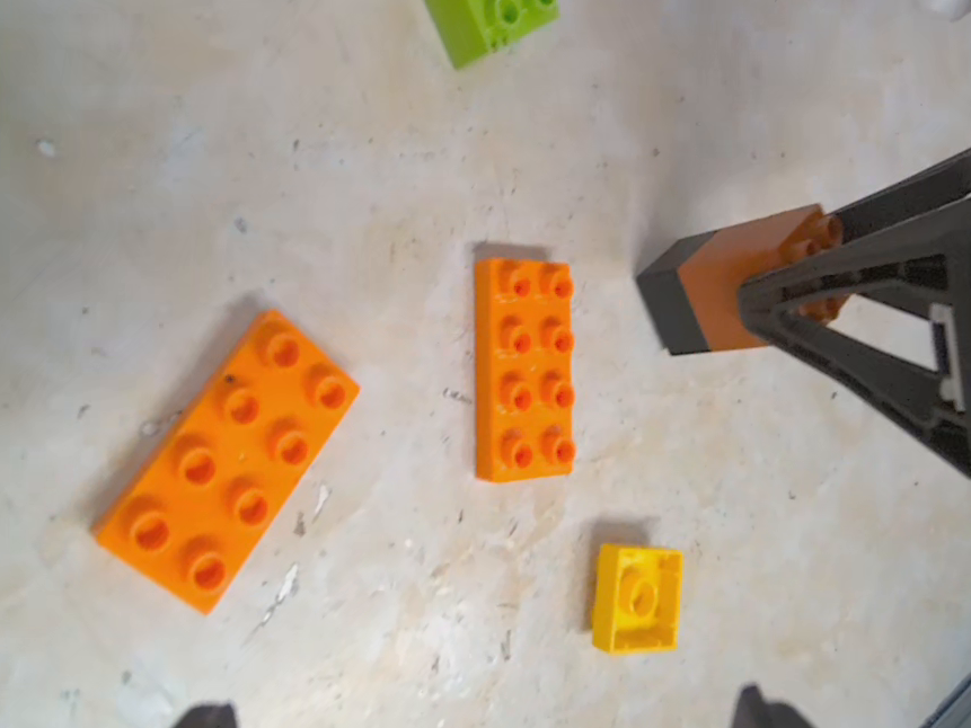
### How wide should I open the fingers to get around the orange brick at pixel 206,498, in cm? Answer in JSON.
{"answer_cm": 3.2}

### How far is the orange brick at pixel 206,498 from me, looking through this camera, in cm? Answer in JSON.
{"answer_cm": 17.8}

